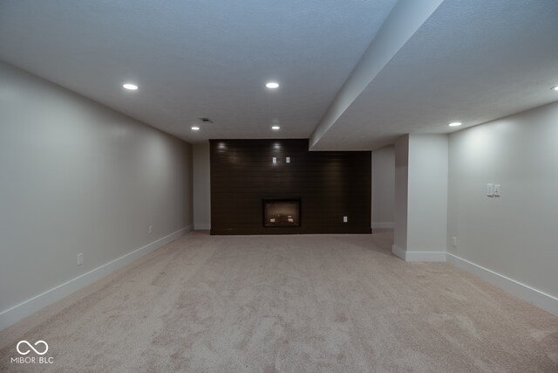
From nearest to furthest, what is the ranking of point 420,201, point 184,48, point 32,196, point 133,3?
1. point 133,3
2. point 184,48
3. point 32,196
4. point 420,201

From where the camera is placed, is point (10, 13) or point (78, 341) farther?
point (78, 341)

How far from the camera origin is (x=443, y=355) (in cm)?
194

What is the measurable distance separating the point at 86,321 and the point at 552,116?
474 cm

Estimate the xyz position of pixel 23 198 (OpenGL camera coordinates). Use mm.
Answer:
(-2364, -113, -2537)

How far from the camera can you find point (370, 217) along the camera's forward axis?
657 centimetres

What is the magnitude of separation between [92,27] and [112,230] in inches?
114

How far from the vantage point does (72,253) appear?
10.3 feet

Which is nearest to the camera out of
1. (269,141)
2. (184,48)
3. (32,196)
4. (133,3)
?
(133,3)

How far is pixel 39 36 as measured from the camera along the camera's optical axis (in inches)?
76.3

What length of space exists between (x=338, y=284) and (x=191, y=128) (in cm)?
381

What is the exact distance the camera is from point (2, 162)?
2.35 metres

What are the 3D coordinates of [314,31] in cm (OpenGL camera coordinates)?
(24, 106, -186)

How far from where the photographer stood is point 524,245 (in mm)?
2939

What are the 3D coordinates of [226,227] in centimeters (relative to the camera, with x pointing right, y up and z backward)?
(-127, -98, -657)

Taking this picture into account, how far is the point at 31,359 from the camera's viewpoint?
1.91 m

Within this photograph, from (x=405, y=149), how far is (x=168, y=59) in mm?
3688

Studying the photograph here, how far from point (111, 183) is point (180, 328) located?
250 centimetres

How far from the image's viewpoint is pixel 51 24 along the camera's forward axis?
1.79m

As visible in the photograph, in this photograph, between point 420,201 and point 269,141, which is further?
point 269,141

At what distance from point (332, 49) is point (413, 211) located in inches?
125

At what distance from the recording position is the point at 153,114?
4.14 m

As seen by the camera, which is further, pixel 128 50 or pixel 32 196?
pixel 32 196
